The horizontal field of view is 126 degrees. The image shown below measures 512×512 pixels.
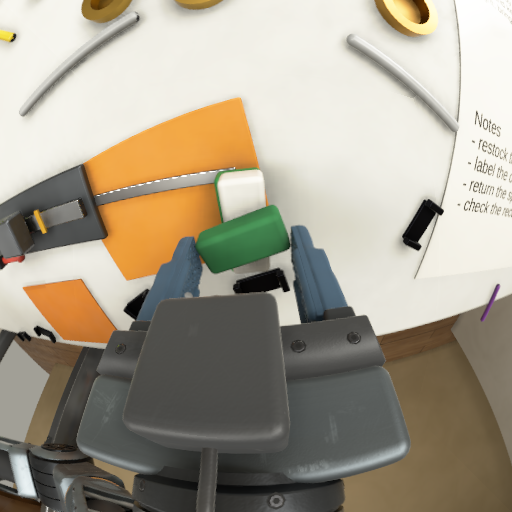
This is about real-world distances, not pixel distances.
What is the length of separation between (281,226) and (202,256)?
0.178 feet

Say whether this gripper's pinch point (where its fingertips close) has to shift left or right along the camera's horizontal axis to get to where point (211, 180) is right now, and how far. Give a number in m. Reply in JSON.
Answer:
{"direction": "left", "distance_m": 0.028}

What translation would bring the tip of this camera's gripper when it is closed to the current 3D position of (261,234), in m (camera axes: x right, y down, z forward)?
(0.011, -0.008, -0.019)

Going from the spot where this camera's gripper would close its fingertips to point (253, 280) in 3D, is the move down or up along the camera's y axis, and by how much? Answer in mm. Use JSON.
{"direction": "down", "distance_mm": 31}

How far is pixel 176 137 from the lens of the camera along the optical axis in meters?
0.161

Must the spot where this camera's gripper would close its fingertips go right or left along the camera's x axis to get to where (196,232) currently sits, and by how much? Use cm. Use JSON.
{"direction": "left", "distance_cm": 4.7}

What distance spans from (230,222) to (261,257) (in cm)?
3.0

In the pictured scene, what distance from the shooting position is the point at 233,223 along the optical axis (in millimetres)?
146

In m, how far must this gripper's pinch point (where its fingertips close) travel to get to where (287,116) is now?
0.108

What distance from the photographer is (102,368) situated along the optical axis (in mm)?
61

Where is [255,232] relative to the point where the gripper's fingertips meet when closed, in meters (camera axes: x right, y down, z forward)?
(0.008, -0.009, -0.020)

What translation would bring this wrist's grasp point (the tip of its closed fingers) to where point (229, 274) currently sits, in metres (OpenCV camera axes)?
(-0.020, 0.025, 0.087)

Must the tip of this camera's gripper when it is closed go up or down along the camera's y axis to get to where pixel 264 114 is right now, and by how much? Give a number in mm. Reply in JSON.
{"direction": "up", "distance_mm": 104}

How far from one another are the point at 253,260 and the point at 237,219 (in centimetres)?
2.8

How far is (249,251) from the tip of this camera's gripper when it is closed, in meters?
0.012

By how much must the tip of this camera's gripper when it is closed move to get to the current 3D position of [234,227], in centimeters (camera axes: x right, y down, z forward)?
(-0.5, -1.2, -1.7)

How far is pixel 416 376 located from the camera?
1.650 m

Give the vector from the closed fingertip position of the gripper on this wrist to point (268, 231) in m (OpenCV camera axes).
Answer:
(0.016, -0.009, -0.020)

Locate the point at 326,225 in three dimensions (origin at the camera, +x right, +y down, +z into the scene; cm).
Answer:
(6.7, -2.9, 21.4)

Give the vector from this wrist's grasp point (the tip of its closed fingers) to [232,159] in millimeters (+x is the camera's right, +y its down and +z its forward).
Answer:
(-11, -72, 16)
